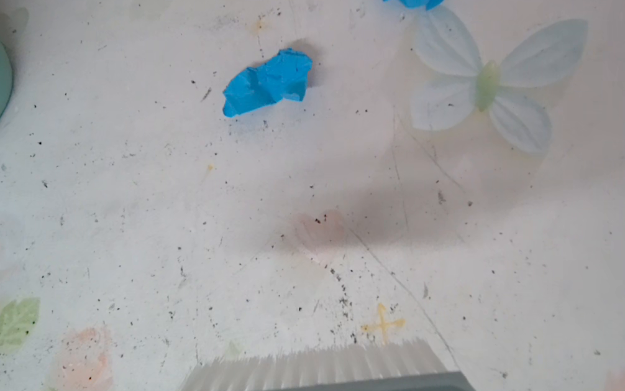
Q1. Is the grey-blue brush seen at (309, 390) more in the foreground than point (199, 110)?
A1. Yes.

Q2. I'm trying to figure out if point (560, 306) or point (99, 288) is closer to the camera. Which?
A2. Point (560, 306).

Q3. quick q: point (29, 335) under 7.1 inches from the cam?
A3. No.

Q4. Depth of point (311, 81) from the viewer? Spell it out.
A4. Eleven inches.

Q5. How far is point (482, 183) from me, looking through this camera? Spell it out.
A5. Ten inches.

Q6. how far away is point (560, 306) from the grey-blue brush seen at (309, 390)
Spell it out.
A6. Eight inches.

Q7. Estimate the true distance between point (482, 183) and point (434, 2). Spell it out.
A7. Five inches.

